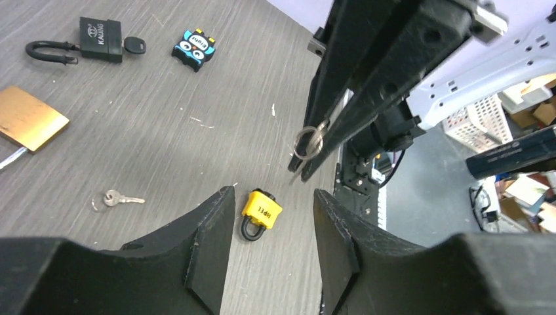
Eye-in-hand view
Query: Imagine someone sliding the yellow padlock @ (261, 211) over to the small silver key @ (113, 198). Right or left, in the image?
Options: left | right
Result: left
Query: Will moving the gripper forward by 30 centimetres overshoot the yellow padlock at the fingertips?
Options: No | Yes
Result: Yes
